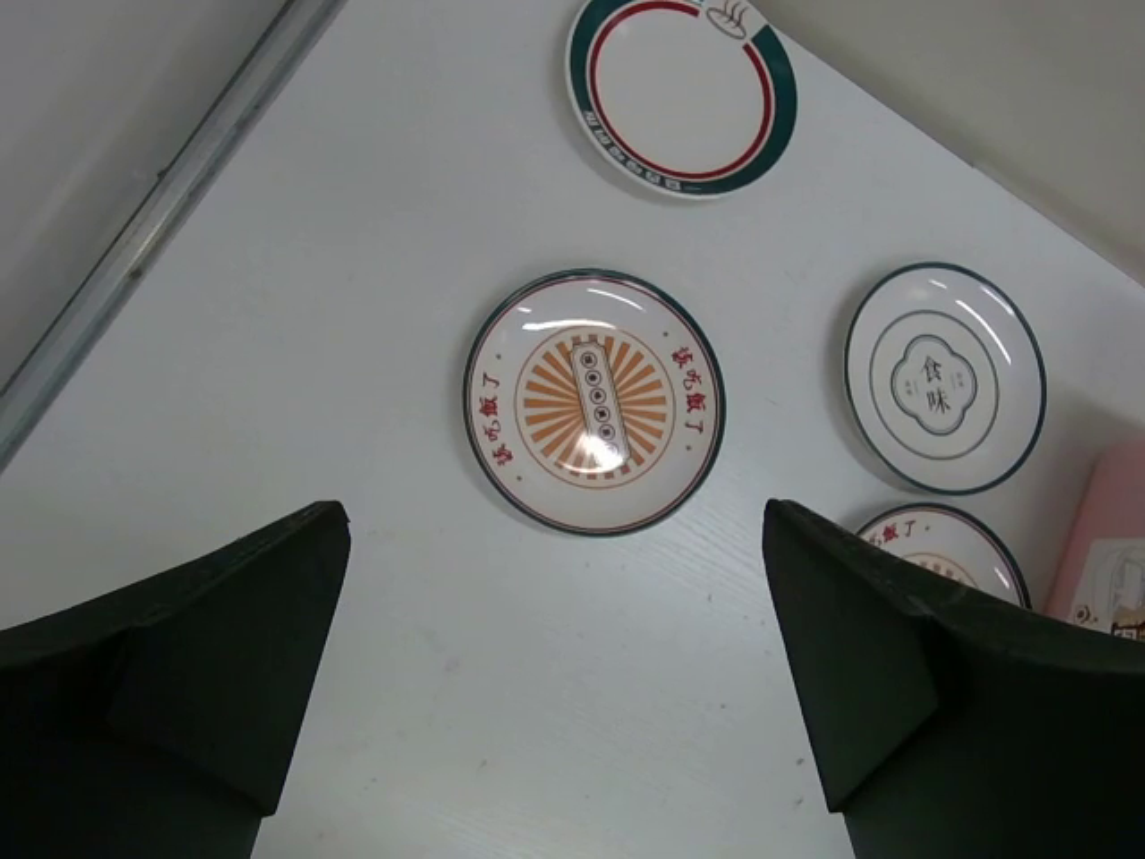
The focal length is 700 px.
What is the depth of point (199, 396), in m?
0.423
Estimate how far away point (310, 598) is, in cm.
13.1
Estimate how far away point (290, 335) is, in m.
0.438
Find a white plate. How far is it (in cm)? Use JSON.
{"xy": [943, 371], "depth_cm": 54.1}
